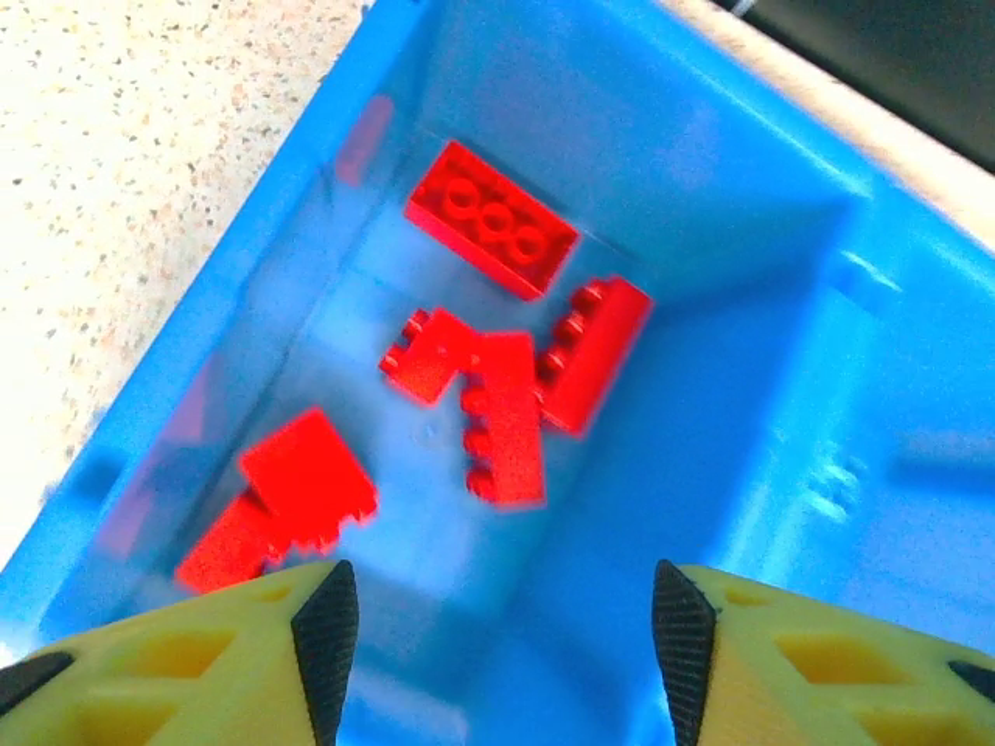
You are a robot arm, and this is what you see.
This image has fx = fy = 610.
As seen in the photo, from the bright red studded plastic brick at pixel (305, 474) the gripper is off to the right.
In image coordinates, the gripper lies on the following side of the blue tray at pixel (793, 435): left.
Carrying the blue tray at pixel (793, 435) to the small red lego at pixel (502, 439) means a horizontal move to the left in the frame.
